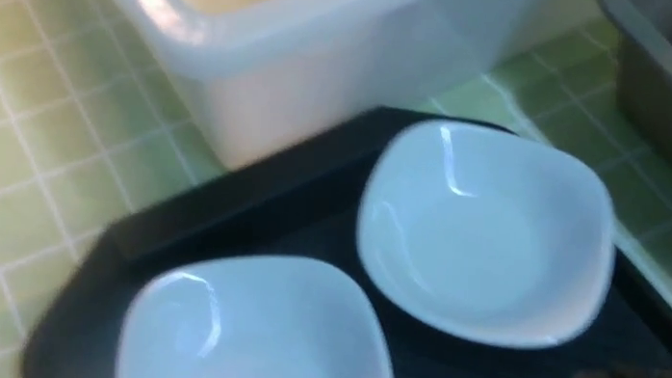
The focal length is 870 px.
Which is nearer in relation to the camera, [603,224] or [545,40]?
[603,224]

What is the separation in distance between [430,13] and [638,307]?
184 mm

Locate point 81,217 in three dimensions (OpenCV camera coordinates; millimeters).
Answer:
(-142, 16, 481)

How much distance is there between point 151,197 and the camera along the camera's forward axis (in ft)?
1.608

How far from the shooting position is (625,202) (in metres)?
0.499

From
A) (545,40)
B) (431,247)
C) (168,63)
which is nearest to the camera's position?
(168,63)

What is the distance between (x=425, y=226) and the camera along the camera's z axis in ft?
1.530

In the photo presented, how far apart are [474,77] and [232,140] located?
164 millimetres

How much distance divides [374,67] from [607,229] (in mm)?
145

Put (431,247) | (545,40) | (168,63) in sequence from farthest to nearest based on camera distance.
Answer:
(545,40) → (431,247) → (168,63)

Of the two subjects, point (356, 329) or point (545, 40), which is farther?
point (545, 40)

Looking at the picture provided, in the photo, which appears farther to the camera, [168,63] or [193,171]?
[193,171]

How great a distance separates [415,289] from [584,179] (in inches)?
4.28

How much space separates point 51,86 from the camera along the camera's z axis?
52.9cm

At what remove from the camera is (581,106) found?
53.5 cm

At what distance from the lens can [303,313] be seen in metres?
0.430

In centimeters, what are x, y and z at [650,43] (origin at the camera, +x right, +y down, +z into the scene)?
(15.7, -7.2, 44.7)

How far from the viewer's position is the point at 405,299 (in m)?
0.431

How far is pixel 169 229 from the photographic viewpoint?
0.439 metres

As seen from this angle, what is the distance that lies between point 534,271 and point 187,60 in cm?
21.0

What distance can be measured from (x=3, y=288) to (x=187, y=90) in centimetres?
14.3

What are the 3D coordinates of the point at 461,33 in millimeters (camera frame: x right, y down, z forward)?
(69, -85, 485)

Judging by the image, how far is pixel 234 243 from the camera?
458 mm
